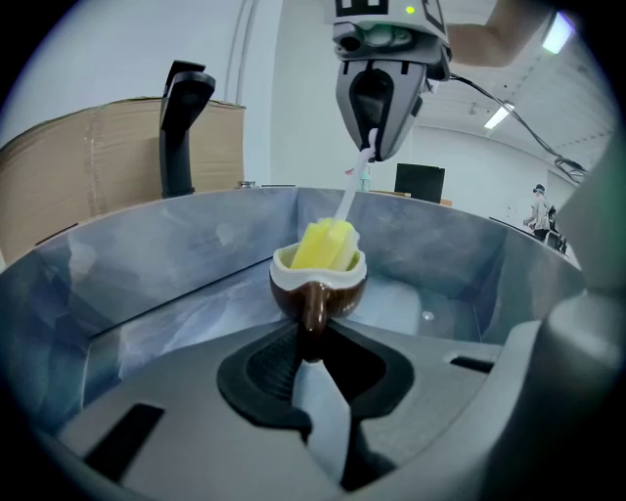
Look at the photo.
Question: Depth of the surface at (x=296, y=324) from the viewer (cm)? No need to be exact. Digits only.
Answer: 9

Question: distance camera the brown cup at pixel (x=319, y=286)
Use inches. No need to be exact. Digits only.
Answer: 4

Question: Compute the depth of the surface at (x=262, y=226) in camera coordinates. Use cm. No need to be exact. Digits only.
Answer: 24

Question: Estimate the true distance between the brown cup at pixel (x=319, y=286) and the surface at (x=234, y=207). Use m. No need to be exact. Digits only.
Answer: 0.17

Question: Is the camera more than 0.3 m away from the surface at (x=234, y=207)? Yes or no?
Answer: No

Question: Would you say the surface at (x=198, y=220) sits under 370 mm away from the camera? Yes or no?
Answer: Yes

